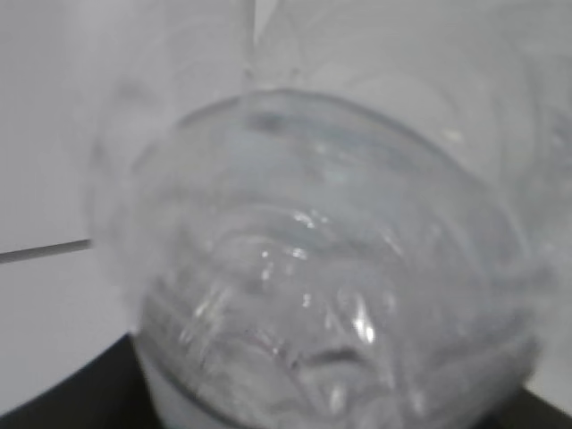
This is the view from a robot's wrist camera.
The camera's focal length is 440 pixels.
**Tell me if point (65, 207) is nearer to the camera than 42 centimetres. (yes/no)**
Yes.

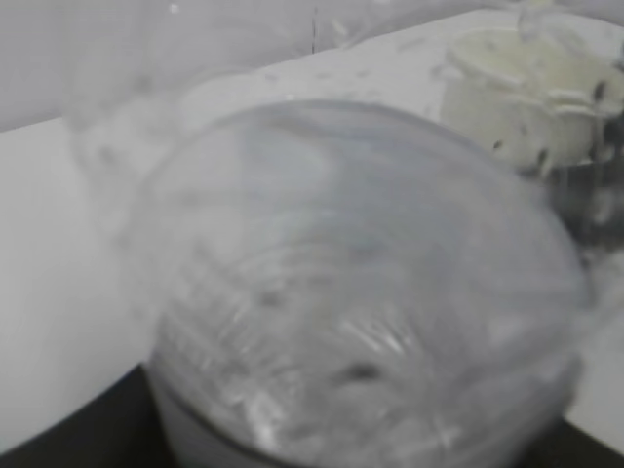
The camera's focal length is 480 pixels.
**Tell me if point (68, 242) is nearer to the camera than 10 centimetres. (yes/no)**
No.

